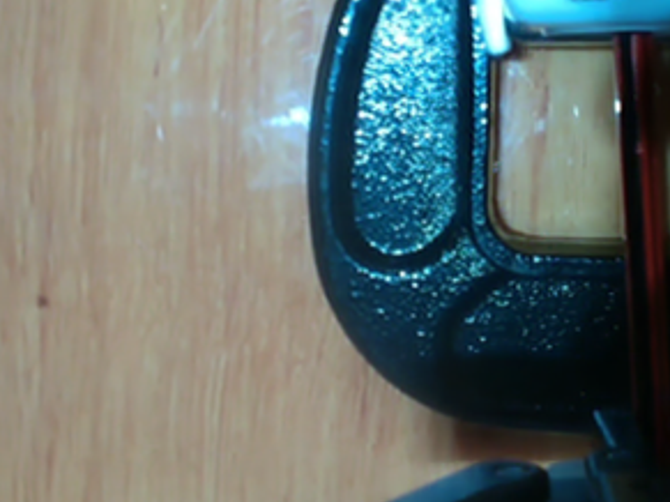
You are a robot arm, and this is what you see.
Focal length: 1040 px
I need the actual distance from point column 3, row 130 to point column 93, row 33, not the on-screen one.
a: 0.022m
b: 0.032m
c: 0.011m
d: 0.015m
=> b
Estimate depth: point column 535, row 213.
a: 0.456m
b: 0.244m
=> b
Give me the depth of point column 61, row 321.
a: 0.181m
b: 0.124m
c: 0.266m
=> c
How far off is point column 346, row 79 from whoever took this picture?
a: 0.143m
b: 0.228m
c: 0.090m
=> b
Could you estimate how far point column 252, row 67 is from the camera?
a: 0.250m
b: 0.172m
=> a
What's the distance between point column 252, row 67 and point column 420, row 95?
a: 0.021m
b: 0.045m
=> b
